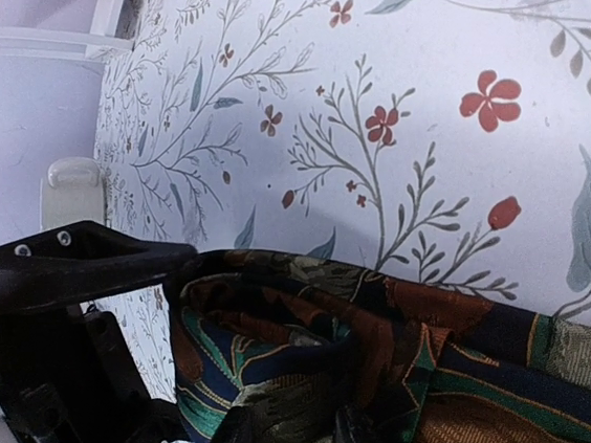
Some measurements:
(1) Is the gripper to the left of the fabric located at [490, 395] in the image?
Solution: yes
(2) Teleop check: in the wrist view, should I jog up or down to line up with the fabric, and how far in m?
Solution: up 0.025
